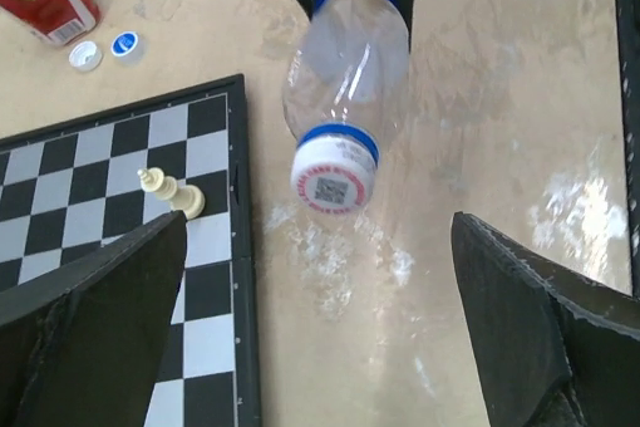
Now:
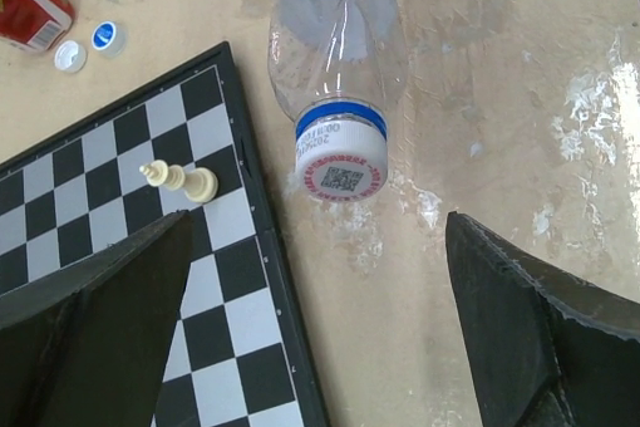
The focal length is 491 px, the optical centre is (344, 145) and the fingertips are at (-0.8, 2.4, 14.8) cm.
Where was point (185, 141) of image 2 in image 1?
[181, 157]
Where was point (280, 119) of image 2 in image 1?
[277, 154]
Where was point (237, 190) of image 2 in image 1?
[222, 213]
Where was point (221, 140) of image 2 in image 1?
[216, 163]
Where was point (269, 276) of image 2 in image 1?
[235, 303]
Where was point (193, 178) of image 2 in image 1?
[183, 194]
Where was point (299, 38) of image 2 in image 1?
[317, 69]
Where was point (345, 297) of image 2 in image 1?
[305, 338]
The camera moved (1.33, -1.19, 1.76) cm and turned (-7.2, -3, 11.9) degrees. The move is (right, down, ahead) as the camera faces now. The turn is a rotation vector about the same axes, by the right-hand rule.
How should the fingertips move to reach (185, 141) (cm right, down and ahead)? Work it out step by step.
Same point in image 1: (181, 157)
Lens distortion: small
With the camera's turn undone = (181, 157) rotated by (7.2, 3, -11.9) degrees = (208, 126)
Parallax in x = 208 − 185 = 23 px
Pixels from centre = 208 − 344 = -136 px
Depth = (focal length × move right − pixels from centre × move ahead) / parallax = (491 × 1.33 − (-136) × 1.76) / 23 = (653.03 − (-239.36)) / 23 = 892.39 / 23 = 38.8 cm
Right of the camera = (x − centre x) × depth / focal length = (185 − 344) × 38.8 / 491 = -12.6 cm
Down from the camera = (y − centre y) × depth / focal length = (141 − 145) × 38.8 / 491 = -0.3 cm
From the fingertips = (right, down, depth) − fingertips = (-12.6, -0.3, 38.8) − (-0.8, 2.4, 14.8) = (-11.8, -2.7, 24.0) cm
Is that point where the fingertips would close? no
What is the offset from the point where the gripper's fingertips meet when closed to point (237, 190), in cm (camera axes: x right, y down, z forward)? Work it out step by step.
Same point in image 1: (222, 213)
Lens distortion: small
With the camera's turn undone = (222, 213) rotated by (7.2, 3, -11.9) degrees = (260, 171)
Parallax in x = 260 − 237 = 23 px
Pixels from centre = 260 − 344 = -84 px
Depth = (focal length × move right − pixels from centre × move ahead) / parallax = (491 × 1.33 − (-84) × 1.76) / 23 = (653.03 − (-147.84)) / 23 = 800.87 / 23 = 34.8 cm
Right of the camera = (x − centre x) × depth / focal length = (237 − 344) × 34.8 / 491 = -7.6 cm
Down from the camera = (y − centre y) × depth / focal length = (190 − 145) × 34.8 / 491 = 3.2 cm
From the fingertips = (right, down, depth) − fingertips = (-7.6, 3.2, 34.8) − (-0.8, 2.4, 14.8) = (-6.8, 0.8, 20.0) cm
Is that point where the fingertips would close? no
